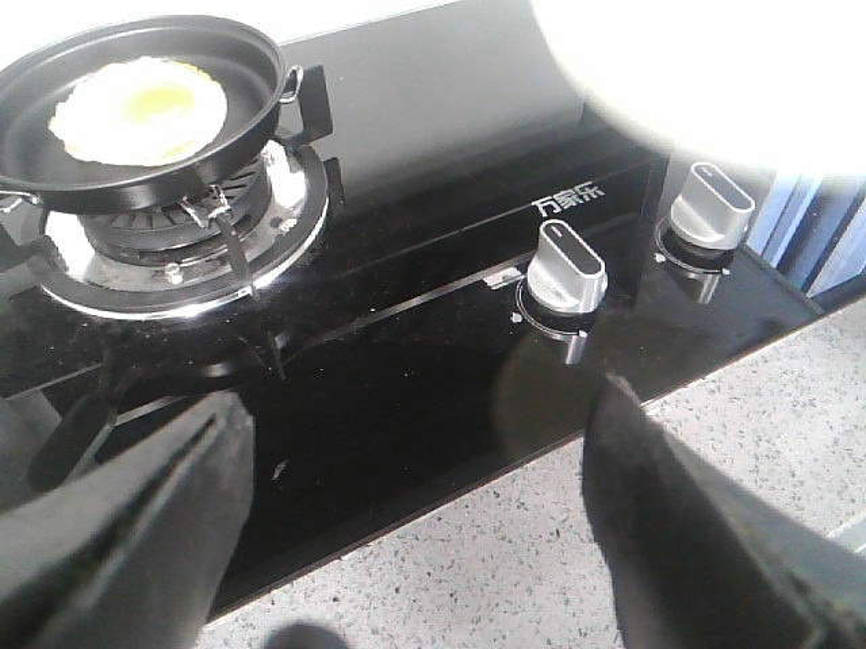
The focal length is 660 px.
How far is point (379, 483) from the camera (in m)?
0.288
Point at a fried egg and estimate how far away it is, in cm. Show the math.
Location: (145, 111)
Edge pixels: (56, 111), (226, 111)
Size in the image = 226 − 56 = 170 px
True size ≈ 9.1 cm
Distance from the camera = focal length × true size / size in the image = 660 × 9.1 / 170 = 35.3 cm
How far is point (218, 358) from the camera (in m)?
0.333
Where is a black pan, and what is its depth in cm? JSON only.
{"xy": [241, 60], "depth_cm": 38.3}
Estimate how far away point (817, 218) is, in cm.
38.8
